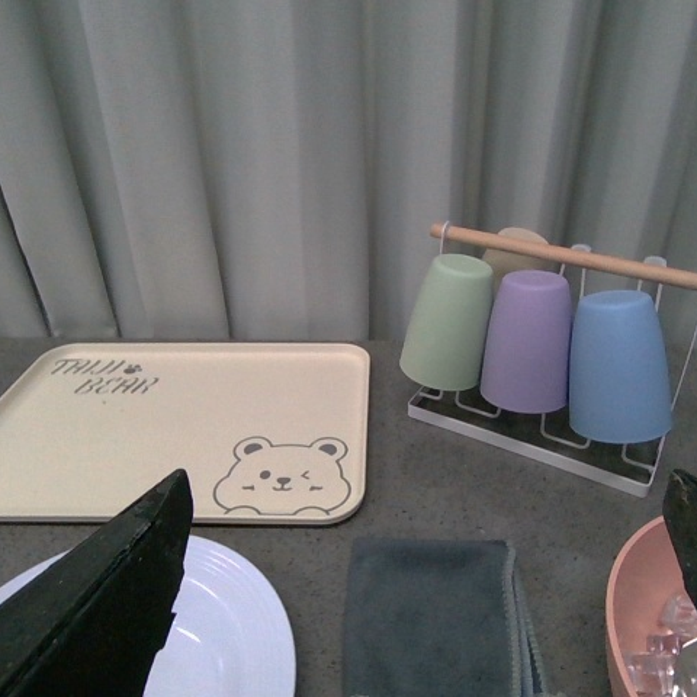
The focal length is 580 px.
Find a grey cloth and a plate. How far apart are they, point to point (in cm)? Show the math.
Grey cloth: pixel (434, 620), depth: about 37.1 cm
Plate: pixel (231, 642), depth: about 35.5 cm
Offset across the image: about 12.7 cm
Depth offset = 37.1 - 35.5 = 1.6 cm
Distance = sqrt(offset across the image^2 + depth offset^2) = sqrt(12.7^2 + 1.6^2) = 12.8 cm
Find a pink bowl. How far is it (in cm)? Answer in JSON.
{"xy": [635, 584], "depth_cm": 32.5}
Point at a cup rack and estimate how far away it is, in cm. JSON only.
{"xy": [545, 439], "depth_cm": 52.8}
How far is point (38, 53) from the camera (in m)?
0.555
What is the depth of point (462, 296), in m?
0.487
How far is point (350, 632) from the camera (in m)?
0.372
